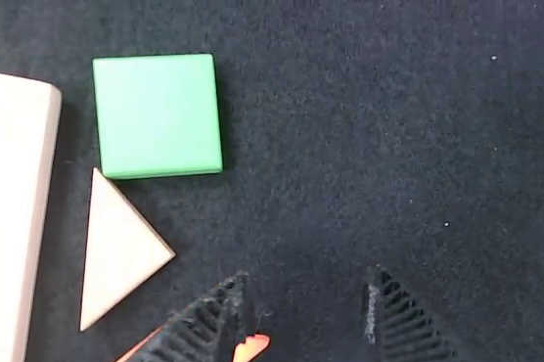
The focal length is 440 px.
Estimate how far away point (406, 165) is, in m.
0.155
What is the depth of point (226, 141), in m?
0.147
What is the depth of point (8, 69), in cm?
13.8
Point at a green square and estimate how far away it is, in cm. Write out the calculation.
Pixel: (156, 102)
Endpoints: (98, 119), (218, 111)
Span in pixels = √((218 - 98)² + (119 - 111)²) = 120 px
Real span ≈ 3.6 cm
Distance = focal length × real span / span in pixels = 440 × 3.6 / 120 = 13.2 cm
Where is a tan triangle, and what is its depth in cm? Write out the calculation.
Pixel: (125, 251)
Endpoints: (86, 249), (173, 256)
Span in pixels = √((173 - 86)² + (256 - 249)²) = 87 px
Real span ≈ 2.5 cm
Distance = focal length × real span / span in pixels = 440 × 2.5 / 87 = 12.6 cm
